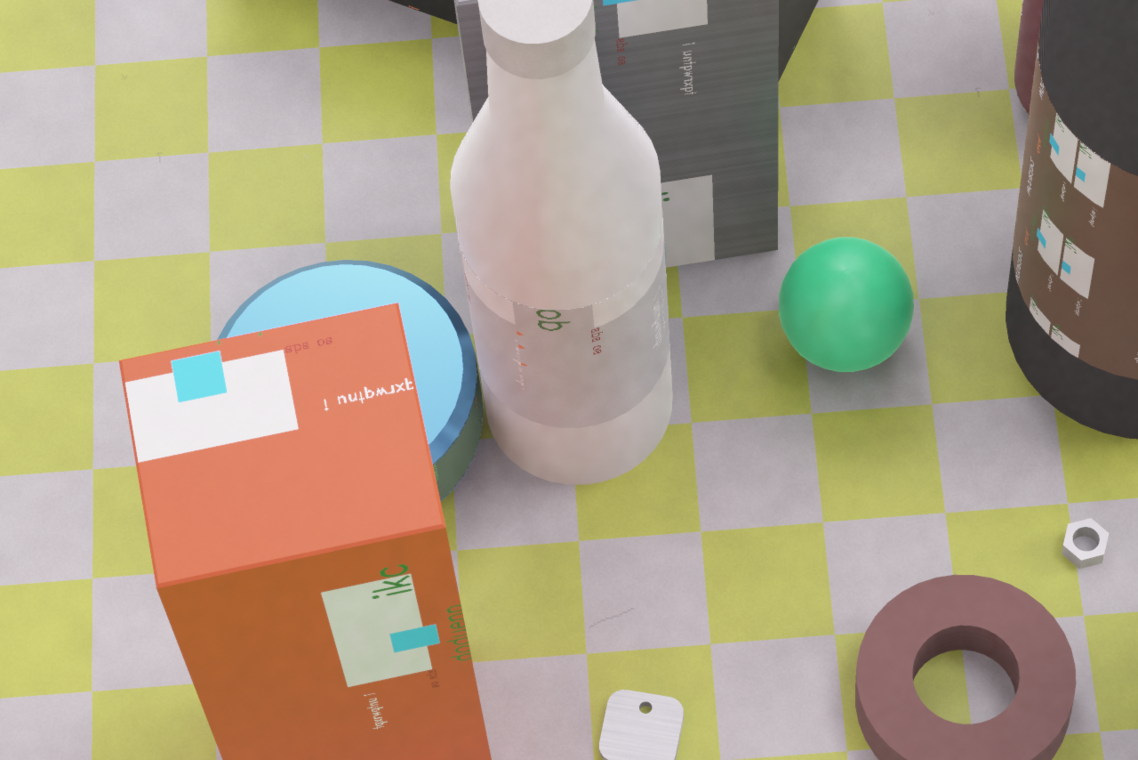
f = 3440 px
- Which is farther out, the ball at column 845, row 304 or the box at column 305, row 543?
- the ball
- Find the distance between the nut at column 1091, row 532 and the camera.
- 1068 millimeters
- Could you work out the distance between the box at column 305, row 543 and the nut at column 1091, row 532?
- 318 millimeters
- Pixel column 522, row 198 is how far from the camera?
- 951 millimeters
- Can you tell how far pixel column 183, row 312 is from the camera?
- 1125 millimeters
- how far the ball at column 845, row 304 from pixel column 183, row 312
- 220 millimeters
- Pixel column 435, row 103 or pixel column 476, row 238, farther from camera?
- pixel column 435, row 103
